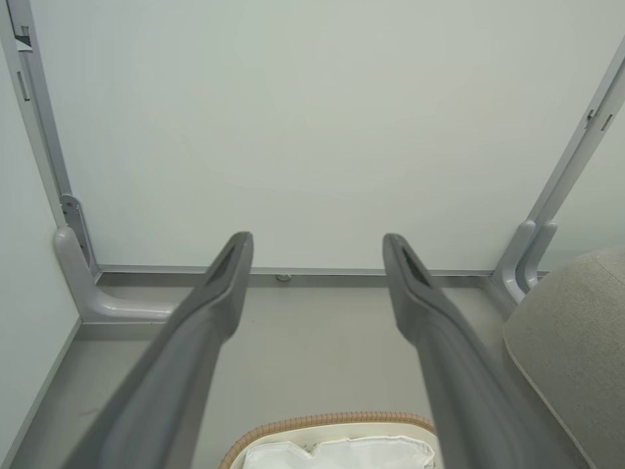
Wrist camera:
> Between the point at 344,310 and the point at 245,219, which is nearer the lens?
The point at 245,219.
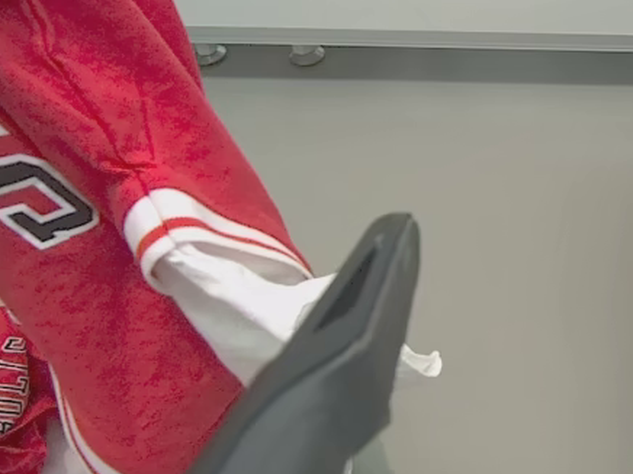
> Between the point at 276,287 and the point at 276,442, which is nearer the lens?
The point at 276,442.
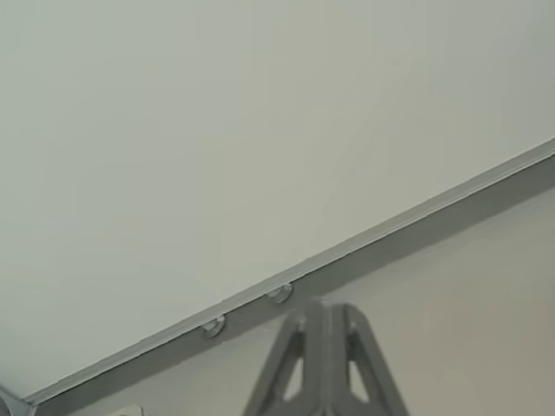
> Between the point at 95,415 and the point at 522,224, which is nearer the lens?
The point at 522,224.
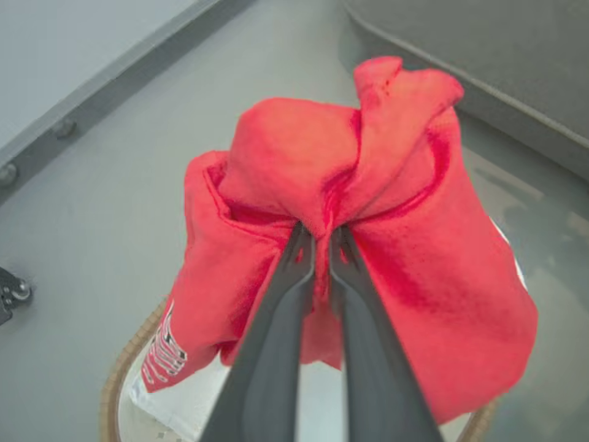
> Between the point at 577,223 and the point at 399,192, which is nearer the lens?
The point at 399,192.
